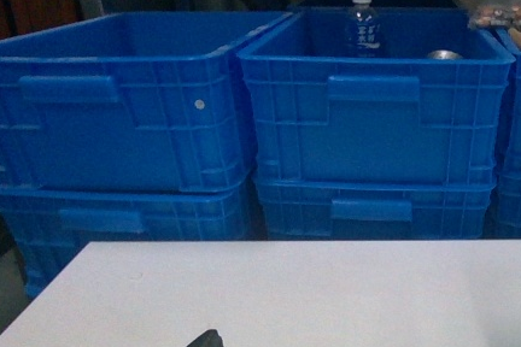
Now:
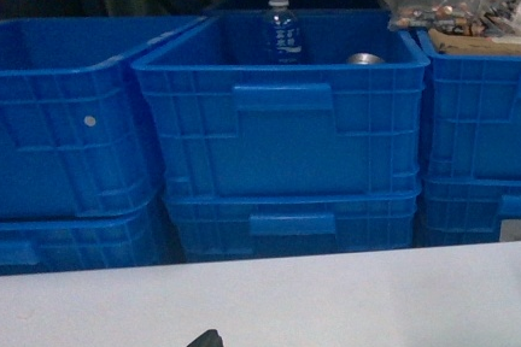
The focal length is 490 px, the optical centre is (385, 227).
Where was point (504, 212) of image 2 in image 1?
out of view
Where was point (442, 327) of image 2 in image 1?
[517, 314]
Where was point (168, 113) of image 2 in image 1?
[266, 100]
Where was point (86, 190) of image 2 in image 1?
[189, 168]
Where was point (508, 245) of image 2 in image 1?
out of view
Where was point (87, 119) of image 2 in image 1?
[197, 103]
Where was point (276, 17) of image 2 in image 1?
[359, 14]
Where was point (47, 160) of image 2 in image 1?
[159, 139]
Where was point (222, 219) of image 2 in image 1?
[306, 202]
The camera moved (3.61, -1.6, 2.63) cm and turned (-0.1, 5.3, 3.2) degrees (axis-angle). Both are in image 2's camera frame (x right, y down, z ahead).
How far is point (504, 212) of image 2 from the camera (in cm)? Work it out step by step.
Match in image 1: out of view, so can't triangulate
Estimated depth ≈ 65.1 cm
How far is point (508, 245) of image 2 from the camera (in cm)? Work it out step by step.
Match in image 1: out of view, so can't triangulate
Estimated depth ≈ 59.8 cm
